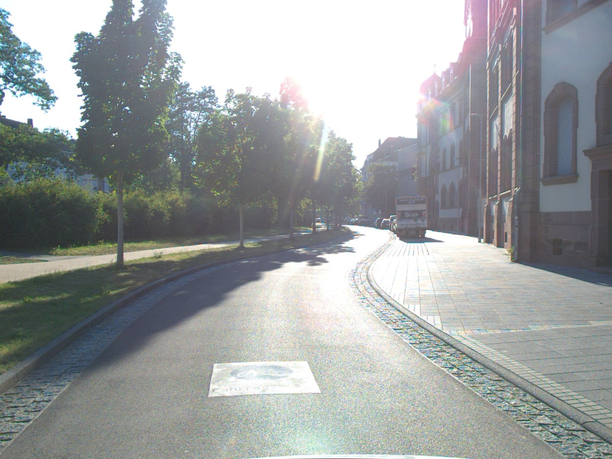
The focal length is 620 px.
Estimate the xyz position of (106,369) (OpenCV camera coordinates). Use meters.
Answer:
(-2.05, 1.37, 6.46)

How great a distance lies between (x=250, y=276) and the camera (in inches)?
614

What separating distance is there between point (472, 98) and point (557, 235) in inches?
1377

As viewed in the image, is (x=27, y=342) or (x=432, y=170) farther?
(x=432, y=170)

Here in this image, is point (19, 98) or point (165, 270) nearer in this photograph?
point (165, 270)

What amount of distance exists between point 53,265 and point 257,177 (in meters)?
12.7

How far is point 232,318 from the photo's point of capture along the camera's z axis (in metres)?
9.29

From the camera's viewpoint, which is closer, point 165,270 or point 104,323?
point 104,323

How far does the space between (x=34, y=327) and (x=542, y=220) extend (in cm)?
1494

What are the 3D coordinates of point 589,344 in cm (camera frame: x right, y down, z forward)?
(340, 131, 728)

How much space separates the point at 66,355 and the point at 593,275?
11734 millimetres

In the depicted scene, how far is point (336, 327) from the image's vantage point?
8496 mm

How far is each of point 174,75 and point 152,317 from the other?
30.4ft

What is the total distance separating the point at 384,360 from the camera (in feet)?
22.0

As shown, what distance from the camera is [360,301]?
11.0 meters

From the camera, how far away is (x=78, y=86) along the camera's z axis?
52.5 ft

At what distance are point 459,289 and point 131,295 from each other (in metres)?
6.42

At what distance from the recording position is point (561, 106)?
1800 centimetres

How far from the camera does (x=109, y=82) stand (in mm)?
16002

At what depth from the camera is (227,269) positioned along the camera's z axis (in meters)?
17.5

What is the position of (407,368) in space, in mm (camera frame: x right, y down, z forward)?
(1029, 1340, 6232)

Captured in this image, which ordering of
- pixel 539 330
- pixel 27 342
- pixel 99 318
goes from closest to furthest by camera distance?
pixel 27 342, pixel 539 330, pixel 99 318

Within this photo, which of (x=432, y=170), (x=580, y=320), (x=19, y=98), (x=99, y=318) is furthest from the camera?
(x=432, y=170)
